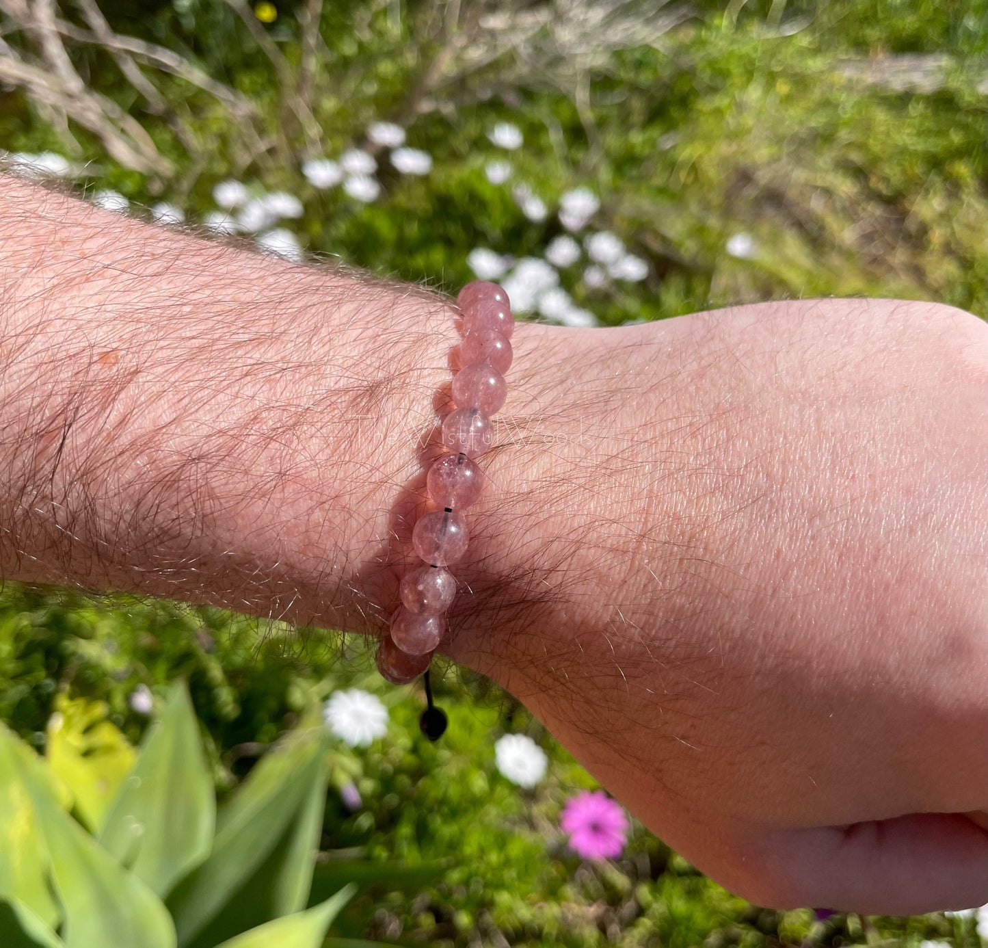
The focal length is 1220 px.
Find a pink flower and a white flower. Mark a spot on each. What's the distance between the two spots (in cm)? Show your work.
Pink flower: pixel (595, 825), depth ≈ 85.9 cm
White flower: pixel (355, 717), depth ≈ 84.4 cm
Offset in the image plane ≈ 18.4 cm
Depth offset = 85.9 - 84.4 = 1.5 cm
Straight-line distance = sqrt(offset in the image plane^2 + depth offset^2) = sqrt(18.4^2 + 1.5^2) = 18.5 cm
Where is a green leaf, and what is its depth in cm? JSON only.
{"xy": [165, 801], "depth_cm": 67.1}
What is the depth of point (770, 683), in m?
0.588
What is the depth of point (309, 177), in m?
1.142
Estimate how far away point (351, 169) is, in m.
1.145
